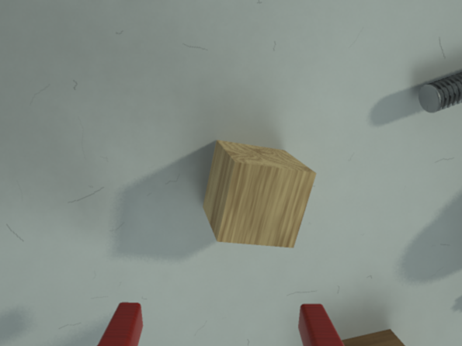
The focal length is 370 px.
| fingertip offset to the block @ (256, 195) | Right: 1.2 centimeters, up: 3.8 centimeters, forward: 1.6 centimeters |
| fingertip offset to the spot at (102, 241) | Left: 4.9 centimeters, up: 0.9 centimeters, forward: 3.2 centimeters |
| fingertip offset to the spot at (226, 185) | Right: 0.2 centimeters, up: 4.1 centimeters, forward: 1.8 centimeters |
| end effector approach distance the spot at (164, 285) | 3.7 centimeters |
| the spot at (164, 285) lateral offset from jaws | Left: 2.5 centimeters |
